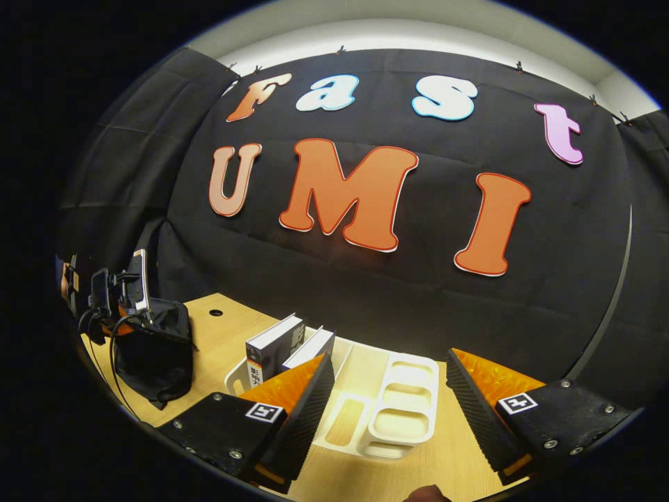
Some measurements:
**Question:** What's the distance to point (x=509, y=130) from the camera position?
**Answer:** 14.7 inches

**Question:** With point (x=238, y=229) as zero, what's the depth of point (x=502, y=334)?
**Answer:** -11.0 inches

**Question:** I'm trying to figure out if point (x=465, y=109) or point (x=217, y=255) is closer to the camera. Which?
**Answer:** point (x=465, y=109)

